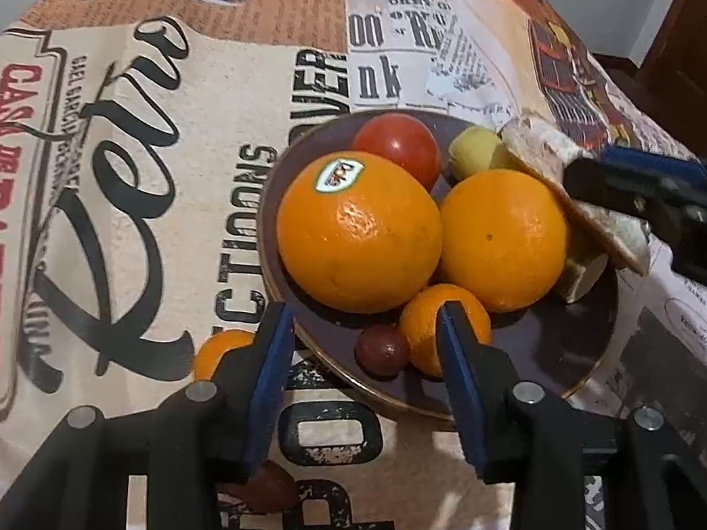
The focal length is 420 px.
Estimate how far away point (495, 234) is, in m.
0.17
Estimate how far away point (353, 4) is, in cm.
38.7
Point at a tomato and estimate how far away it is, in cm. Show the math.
Pixel: (398, 138)
Edge pixels: (365, 122), (441, 164)
Apparent span = √((441 − 365)² + (164 − 122)²) = 87 px
Actual span ≈ 4.4 cm
Distance = focal length × actual span ÷ apparent span = 420 × 4.4 ÷ 87 = 21.2 cm
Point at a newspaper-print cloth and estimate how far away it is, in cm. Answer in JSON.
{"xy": [45, 251], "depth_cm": 15.7}
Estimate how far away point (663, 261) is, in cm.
23.8
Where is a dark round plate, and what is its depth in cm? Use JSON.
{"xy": [556, 343], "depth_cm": 18.1}
